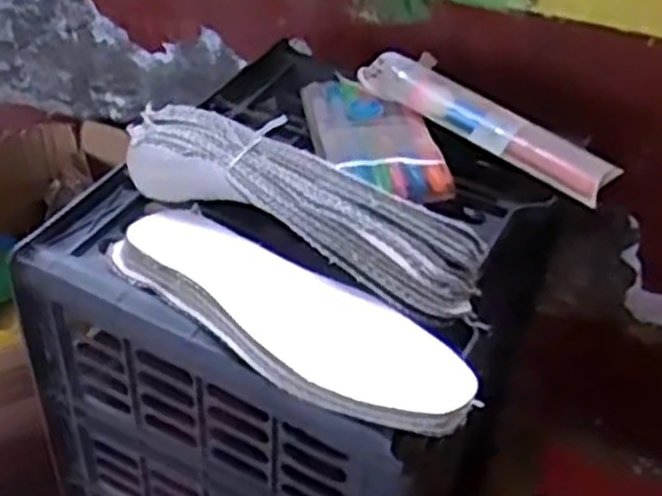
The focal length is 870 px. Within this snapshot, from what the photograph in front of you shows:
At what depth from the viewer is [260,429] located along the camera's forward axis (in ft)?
1.710

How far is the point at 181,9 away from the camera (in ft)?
2.961

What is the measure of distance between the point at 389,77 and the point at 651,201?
31.7 cm

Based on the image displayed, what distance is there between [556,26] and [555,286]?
29.7cm

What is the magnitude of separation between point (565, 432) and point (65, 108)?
2.329 ft

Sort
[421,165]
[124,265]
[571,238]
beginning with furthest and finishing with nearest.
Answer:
[571,238] > [421,165] > [124,265]

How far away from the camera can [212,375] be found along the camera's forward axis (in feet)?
1.660

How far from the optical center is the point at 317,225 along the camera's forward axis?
1.653ft

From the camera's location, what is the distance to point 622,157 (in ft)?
2.688

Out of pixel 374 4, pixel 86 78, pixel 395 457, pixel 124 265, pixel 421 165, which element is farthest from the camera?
pixel 86 78

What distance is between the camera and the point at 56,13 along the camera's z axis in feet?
3.179

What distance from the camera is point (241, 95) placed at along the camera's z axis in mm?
690

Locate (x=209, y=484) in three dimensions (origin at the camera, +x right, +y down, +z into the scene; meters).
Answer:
(-0.084, 0.163, 0.595)

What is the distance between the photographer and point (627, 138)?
0.808 metres

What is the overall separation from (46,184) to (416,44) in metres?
0.486

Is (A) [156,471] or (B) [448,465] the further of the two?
(B) [448,465]

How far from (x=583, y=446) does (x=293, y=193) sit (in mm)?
649

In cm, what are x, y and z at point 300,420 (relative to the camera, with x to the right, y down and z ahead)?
(-1.7, 9.5, 47.6)

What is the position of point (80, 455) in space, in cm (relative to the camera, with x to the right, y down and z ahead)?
(-19.2, 15.9, 65.8)

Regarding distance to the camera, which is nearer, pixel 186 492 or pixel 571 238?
pixel 186 492

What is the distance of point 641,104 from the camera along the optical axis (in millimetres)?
784

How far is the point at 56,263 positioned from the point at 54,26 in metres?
0.543
